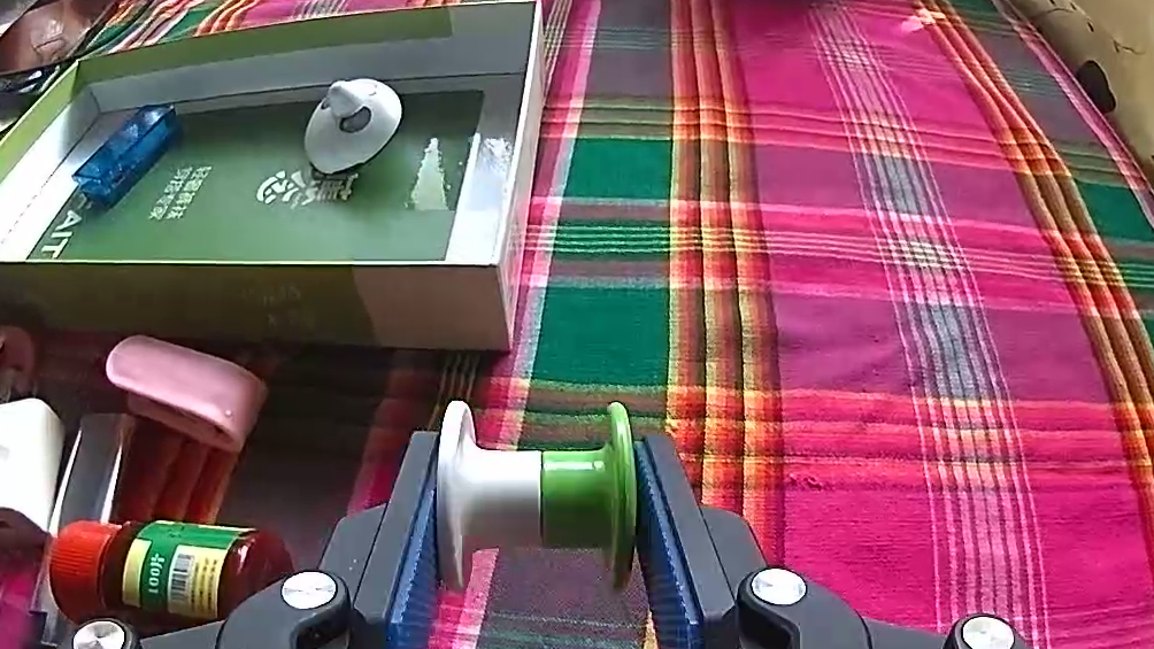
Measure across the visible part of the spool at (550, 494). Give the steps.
Physical size ≈ 2.9 cm
Edge pixels: (436, 494), (636, 495)
Apparent size = √((636 - 436)² + (495 - 494)²) = 200 px
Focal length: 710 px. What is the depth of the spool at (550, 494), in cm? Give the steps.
Depth = focal length × physical size / apparent size = 710 × 2.9 / 200 = 10.3 cm
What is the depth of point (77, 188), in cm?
27.3
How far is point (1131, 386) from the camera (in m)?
0.160
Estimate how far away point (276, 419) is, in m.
0.185
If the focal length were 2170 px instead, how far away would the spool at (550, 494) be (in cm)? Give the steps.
Depth = focal length × physical size / apparent size = 2170 × 2.9 / 200 = 31.5 cm
